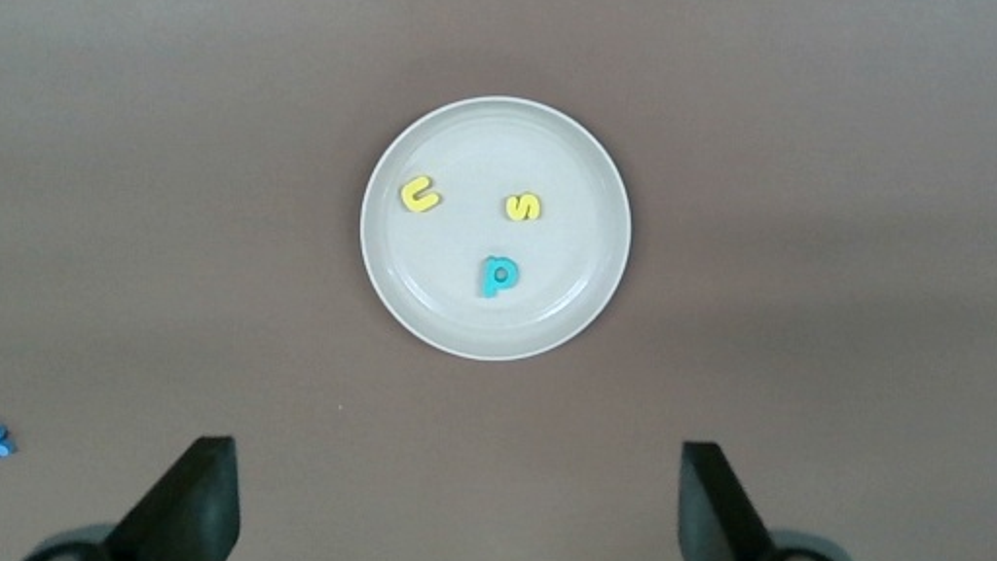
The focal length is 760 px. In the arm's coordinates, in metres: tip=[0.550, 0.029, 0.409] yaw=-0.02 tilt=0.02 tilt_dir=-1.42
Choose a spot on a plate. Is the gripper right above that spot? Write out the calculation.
Plate: pixel (495, 224)
Where the gripper would land: (493, 191)
Error right in the picture ≈ 0.001 m
Error up in the picture ≈ -0.025 m
Picture right, in the arm's axes = (cos(yaw), sin(yaw)) = (cos(-0.02), sin(-0.02)) = (1.000, -0.020)
Picture up, in the arm's axes = (-sin(yaw), cos(yaw)) = (0.020, 1.000)
Move = error right × picture right + error up × picture up = 0.001 × (1.000, -0.020) + (-0.025) × (0.020, 1.000) = (0.001, -0.025) m
Goal = tip + move = (0.550, 0.029) + (0.001, -0.025) = (0.551, 0.004) m
Distance to move = √(0.001² + (-0.025)²) = 0.025 m
Lined up (within 0.02 m)? 0.025 ≥ 0.02, so no
